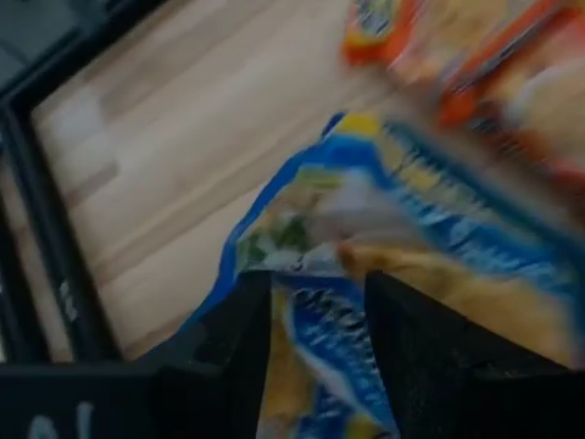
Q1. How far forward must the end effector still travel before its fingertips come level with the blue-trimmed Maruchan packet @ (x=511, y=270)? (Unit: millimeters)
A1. Around 8 mm

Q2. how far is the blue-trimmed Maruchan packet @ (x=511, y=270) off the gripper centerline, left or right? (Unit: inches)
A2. 2.2 in to the right

